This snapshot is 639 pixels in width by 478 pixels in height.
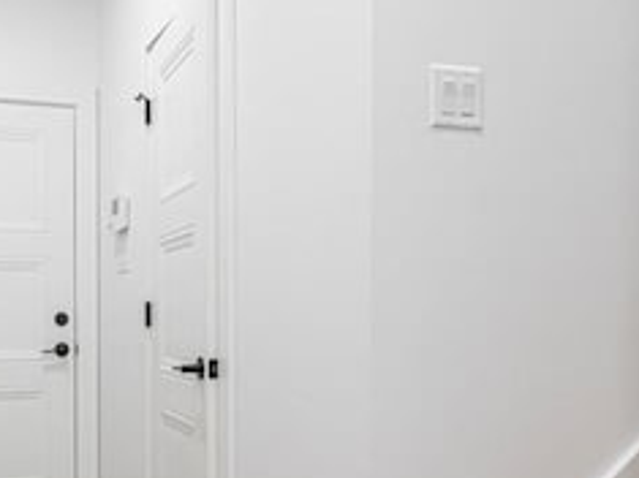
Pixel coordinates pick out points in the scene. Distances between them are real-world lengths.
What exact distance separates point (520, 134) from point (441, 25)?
0.26m

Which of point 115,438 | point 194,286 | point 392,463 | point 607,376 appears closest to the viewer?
point 392,463

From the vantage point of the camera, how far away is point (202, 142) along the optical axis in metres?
2.14

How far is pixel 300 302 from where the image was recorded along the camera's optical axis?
164 centimetres

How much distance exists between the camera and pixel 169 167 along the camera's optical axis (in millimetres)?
2442

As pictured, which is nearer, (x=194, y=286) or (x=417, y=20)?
(x=417, y=20)

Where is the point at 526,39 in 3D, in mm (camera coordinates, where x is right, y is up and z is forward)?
(381, 379, 1606)

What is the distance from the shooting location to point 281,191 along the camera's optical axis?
1.74 m

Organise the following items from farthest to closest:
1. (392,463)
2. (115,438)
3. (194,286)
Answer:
1. (115,438)
2. (194,286)
3. (392,463)

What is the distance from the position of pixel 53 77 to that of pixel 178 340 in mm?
1645

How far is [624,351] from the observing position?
167 cm

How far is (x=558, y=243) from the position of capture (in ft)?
5.27

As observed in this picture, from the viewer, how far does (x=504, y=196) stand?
5.08 ft

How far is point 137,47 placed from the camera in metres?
2.85

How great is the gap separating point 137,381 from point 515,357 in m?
1.64

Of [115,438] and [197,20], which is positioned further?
[115,438]

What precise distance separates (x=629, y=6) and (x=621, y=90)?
0.18 metres

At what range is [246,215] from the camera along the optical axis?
1912 millimetres

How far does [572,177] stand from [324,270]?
1.72 ft

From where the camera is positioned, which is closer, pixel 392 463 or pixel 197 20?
pixel 392 463

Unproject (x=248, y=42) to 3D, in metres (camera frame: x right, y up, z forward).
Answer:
(-0.19, 0.49, 1.93)

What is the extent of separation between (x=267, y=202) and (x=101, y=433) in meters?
1.92

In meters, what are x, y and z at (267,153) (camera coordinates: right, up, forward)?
(-0.14, 0.20, 1.81)
